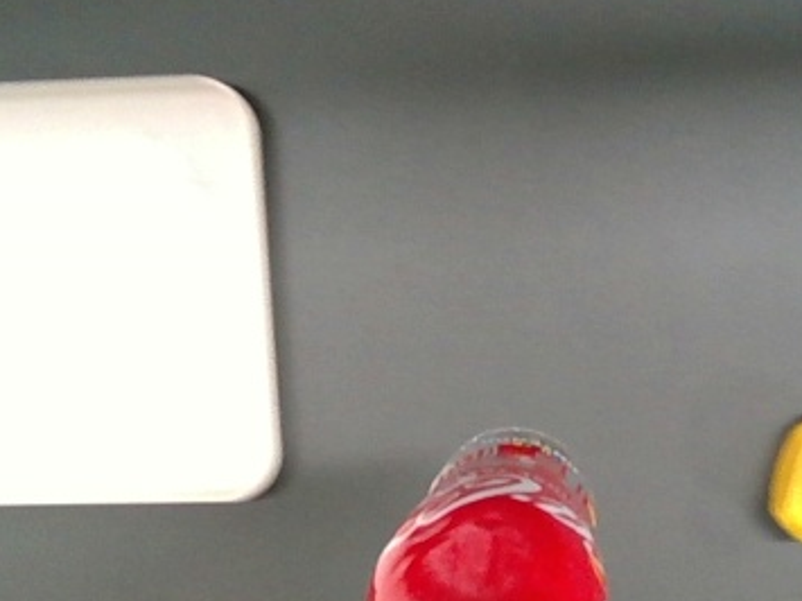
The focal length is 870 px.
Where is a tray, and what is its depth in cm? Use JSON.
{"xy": [19, 285], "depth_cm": 55.8}
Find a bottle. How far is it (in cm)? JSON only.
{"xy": [482, 593], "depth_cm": 15.4}
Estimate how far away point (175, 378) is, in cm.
56.3
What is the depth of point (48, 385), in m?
0.566
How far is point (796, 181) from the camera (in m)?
0.542
